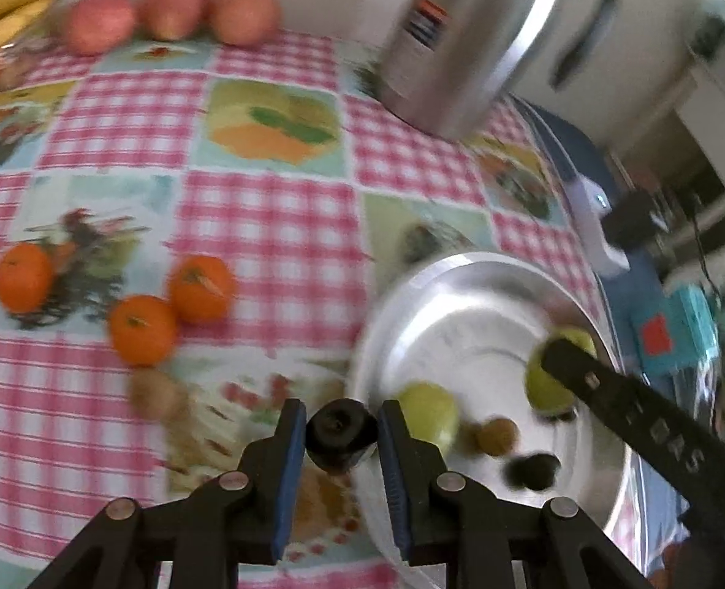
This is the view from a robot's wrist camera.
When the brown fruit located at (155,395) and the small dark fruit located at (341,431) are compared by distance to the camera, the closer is the small dark fruit.
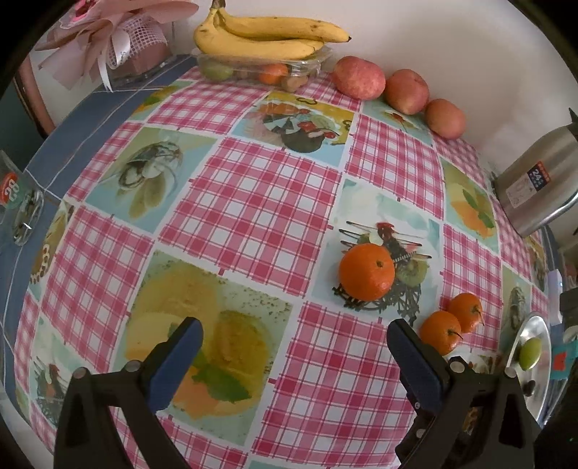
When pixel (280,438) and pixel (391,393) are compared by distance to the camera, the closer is pixel (280,438).
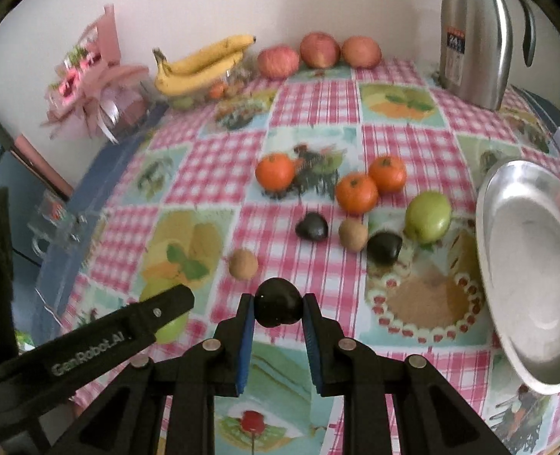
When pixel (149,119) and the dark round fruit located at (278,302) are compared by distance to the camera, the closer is the dark round fruit located at (278,302).
